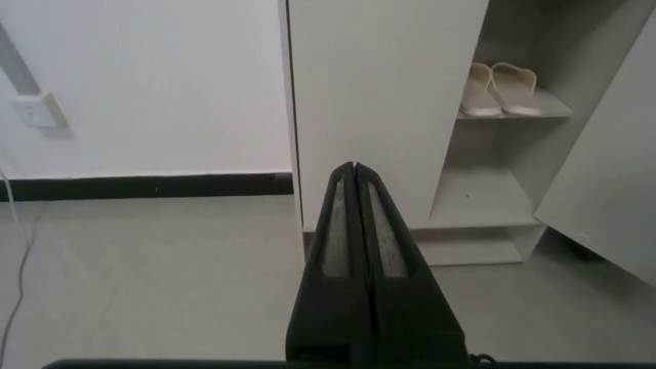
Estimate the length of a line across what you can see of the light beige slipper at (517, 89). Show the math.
Actual size ≈ 9.0 cm
Endpoints: (489, 89), (534, 89)
Size in pixels = 534 - 489 = 45 px
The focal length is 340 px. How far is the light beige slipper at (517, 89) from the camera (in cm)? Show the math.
Depth = focal length · actual size / size in pixels = 340 · 9.0 / 45 = 68.0 cm
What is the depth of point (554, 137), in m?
0.681
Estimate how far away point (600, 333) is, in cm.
71.3
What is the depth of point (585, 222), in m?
0.651
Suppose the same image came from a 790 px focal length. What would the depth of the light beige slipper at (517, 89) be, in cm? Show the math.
Depth = focal length · actual size / size in pixels = 790 · 9.0 / 45 = 158.0 cm
